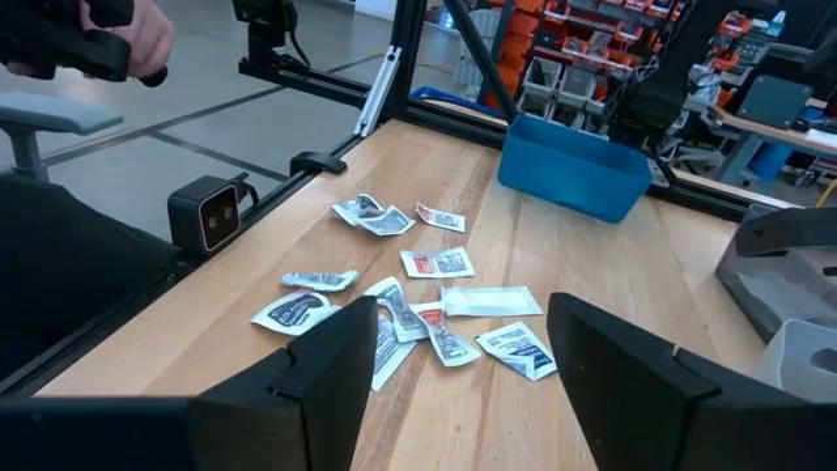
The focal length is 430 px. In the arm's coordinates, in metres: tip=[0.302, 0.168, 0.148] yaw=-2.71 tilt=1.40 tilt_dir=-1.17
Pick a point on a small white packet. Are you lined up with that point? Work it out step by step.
Small white packet: pixel (513, 344)
Where the gripper would land if it went straight down: below the image
Gap right in the image: about 0.084 m
Gap up in the image: about 0.149 m
Image right, in the arm's axes = (cos(yaw), sin(yaw)) = (cos(-2.71), sin(-2.71)) = (-0.908, -0.418)
Image up, in the arm's axes = (-sin(yaw), cos(yaw)) = (0.418, -0.908)
Move = gap right * image right + gap up * image up = 0.084 * (-0.908, -0.418) + 0.149 * (0.418, -0.908) = (-0.014, -0.170) m
Target = tip + move = (0.302, 0.168) + (-0.014, -0.170) = (0.288, -0.002) m
Distance to move = sqrt((-0.014)^2 + (-0.170)^2) = 0.171 m
Lined up (within 0.02 m)? 0.171 >= 0.02, so no
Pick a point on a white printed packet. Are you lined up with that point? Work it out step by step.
White printed packet: pixel (446, 263)
Where the gripper would land if it went straight down: below the image
Gap right in the image: about 0.036 m
Gap up in the image: about 0.237 m
Image right, in the arm's axes = (cos(yaw), sin(yaw)) = (cos(-2.71), sin(-2.71)) = (-0.908, -0.418)
Image up, in the arm's axes = (-sin(yaw), cos(yaw)) = (0.418, -0.908)
Move = gap right * image right + gap up * image up = 0.036 * (-0.908, -0.418) + 0.237 * (0.418, -0.908) = (0.066, -0.230) m
Target = tip + move = (0.302, 0.168) + (0.066, -0.230) = (0.368, -0.062) m
Distance to move = sqrt(0.066^2 + (-0.230)^2) = 0.239 m
Lined up (within 0.02 m)? 0.239 >= 0.02, so no
